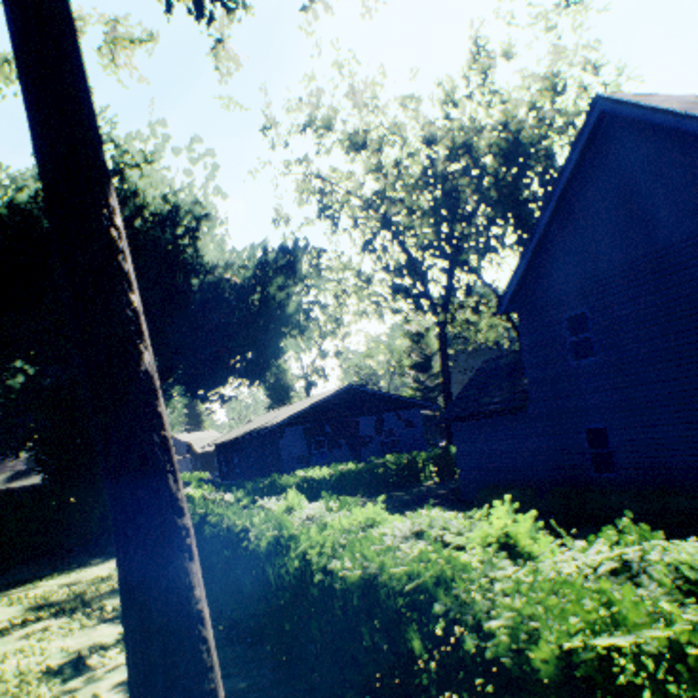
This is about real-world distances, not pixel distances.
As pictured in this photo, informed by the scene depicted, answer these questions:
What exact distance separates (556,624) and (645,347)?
15.8 m

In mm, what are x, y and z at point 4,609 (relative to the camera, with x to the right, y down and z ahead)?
(-9728, 7358, 15325)

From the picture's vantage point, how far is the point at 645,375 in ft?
58.4

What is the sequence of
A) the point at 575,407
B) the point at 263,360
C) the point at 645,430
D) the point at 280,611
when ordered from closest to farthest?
1. the point at 280,611
2. the point at 645,430
3. the point at 575,407
4. the point at 263,360

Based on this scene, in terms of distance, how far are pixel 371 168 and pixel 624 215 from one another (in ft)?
72.2

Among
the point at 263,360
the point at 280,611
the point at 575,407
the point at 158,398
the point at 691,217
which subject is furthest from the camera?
the point at 263,360

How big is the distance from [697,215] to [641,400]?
4853mm

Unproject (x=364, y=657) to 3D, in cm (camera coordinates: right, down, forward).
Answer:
(13, 283, 530)

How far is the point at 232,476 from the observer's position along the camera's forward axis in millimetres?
50020

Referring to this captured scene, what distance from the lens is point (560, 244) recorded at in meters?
20.4

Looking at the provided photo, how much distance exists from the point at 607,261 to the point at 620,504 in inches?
270

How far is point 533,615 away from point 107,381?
10.9 feet

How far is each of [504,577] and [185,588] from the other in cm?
232

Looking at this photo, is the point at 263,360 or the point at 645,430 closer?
the point at 645,430

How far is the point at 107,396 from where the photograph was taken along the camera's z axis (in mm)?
4384

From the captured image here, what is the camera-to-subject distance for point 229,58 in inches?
396

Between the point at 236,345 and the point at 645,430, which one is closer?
the point at 645,430

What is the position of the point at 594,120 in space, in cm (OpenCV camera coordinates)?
(643, -595, 1836)

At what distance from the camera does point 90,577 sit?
61.5 ft

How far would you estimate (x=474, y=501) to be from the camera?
23.2 meters

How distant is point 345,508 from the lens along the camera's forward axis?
8.57 m

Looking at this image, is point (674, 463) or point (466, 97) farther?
point (466, 97)

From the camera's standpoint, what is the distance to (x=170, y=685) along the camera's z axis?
4028mm
